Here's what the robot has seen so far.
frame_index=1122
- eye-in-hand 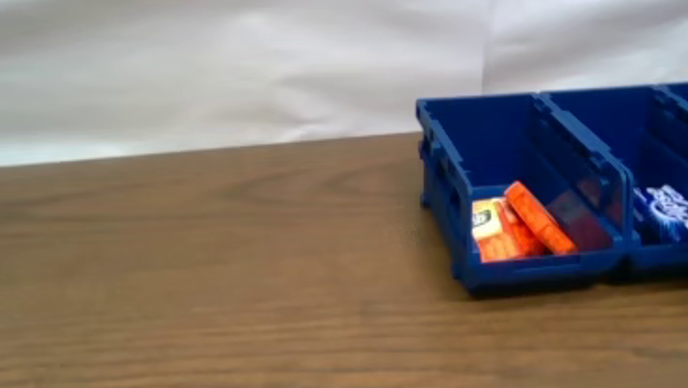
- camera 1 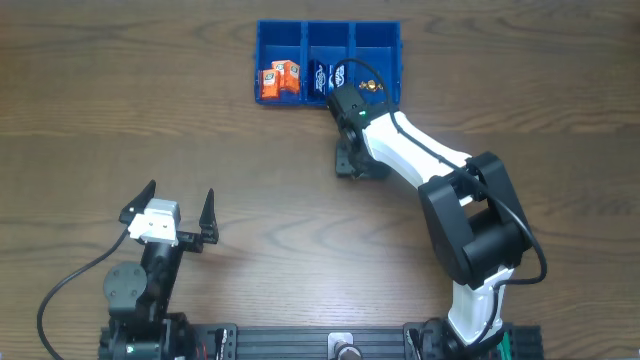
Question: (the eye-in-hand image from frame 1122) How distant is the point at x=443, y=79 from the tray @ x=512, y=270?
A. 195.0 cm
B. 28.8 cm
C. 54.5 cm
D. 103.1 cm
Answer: B

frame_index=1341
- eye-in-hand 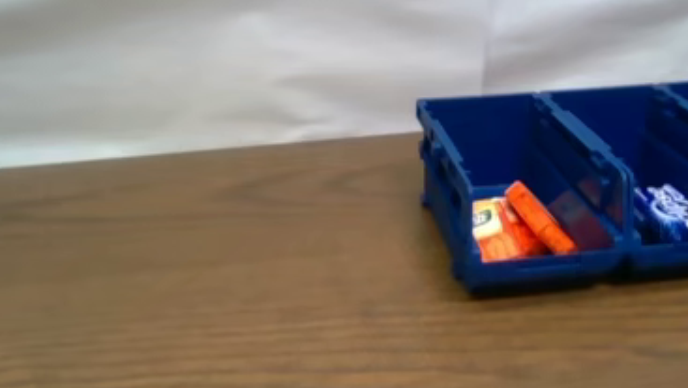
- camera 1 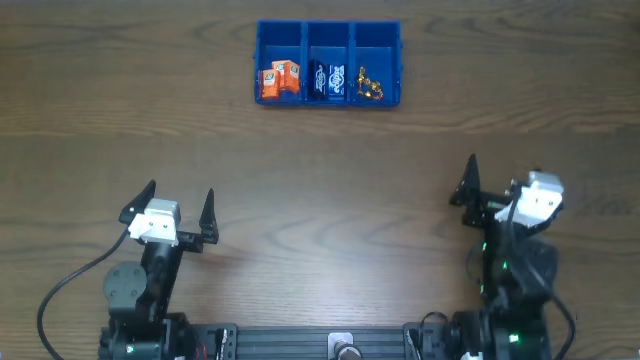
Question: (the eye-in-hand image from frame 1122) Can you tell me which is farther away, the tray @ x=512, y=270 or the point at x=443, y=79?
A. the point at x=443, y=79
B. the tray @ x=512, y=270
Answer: A

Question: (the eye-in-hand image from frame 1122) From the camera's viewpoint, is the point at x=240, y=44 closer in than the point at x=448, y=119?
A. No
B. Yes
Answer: A

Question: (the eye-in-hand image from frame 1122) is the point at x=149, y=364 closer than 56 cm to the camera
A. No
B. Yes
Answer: B

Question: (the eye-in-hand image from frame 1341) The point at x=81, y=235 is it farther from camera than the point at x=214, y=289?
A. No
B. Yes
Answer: B

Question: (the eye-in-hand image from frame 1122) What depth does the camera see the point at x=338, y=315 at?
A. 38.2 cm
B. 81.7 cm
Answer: A

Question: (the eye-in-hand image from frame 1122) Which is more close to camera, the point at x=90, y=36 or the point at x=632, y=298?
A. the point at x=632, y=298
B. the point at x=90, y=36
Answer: A

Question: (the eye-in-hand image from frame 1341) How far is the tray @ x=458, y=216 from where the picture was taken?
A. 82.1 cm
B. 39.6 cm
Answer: B

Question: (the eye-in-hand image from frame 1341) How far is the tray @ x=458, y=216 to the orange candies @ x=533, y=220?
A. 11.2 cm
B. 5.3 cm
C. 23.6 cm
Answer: B

